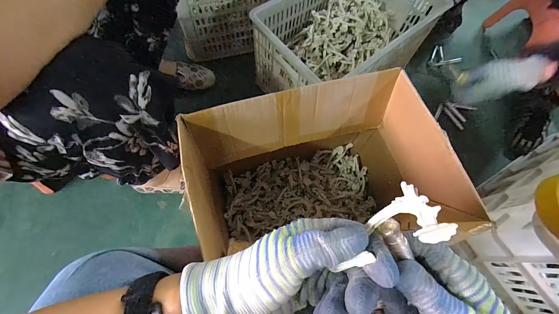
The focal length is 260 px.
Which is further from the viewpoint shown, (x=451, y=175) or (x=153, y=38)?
(x=153, y=38)

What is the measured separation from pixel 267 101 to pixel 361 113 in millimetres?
202

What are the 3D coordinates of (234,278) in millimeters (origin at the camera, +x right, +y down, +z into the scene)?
(-33, 90, 192)

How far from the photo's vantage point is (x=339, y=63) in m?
0.77

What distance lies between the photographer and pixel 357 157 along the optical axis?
69.5 centimetres

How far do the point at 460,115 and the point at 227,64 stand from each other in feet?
2.60

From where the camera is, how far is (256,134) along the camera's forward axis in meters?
0.49

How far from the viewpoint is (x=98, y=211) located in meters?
0.75

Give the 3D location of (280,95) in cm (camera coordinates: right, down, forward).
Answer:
(0.2, -10.2, 43.0)

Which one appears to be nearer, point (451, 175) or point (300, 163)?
point (451, 175)

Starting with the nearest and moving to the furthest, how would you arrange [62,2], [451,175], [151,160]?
[62,2], [451,175], [151,160]

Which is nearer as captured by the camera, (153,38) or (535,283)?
(535,283)

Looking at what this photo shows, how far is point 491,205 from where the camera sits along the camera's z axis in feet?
1.86

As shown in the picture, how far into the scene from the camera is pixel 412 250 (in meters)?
0.21

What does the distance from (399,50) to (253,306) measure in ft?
2.39

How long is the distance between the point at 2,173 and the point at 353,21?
853 millimetres

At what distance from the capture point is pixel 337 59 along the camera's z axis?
752mm

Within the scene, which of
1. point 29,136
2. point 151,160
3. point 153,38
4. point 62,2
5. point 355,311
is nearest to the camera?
point 355,311

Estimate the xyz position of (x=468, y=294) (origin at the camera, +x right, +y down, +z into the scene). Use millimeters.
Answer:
(142, 104, 198)

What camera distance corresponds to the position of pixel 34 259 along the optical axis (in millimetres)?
679

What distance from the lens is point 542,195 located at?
0.34m

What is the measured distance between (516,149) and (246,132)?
0.85 metres

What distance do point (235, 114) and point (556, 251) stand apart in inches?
19.81
